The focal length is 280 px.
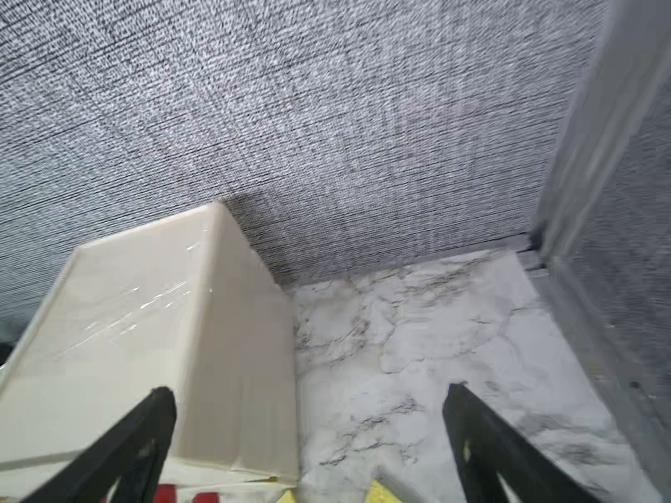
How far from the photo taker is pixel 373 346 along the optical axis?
1.273ft

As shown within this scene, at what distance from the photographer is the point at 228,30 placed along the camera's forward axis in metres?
0.212

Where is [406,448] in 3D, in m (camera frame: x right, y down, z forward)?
(0.073, 0.195, 0.313)

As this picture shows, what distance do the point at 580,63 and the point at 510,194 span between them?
0.124 meters

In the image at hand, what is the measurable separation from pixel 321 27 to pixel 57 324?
1.085 ft

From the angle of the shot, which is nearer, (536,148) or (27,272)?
(536,148)

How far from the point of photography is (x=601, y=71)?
248 millimetres

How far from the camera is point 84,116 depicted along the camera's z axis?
25.3 centimetres

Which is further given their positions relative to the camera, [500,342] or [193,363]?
[500,342]

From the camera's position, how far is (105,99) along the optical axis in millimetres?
243

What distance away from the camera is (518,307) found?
381mm

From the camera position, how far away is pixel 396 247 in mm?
379

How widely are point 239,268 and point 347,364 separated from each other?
0.190m

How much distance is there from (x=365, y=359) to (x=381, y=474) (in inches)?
4.46

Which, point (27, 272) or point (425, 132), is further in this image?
point (27, 272)

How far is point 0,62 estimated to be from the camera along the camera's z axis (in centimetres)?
21.9

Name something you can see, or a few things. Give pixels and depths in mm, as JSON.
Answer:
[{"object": "drawer", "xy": [127, 348], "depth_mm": 201}]

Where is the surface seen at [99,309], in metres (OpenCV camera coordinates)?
(-0.210, 0.048, 0.233)
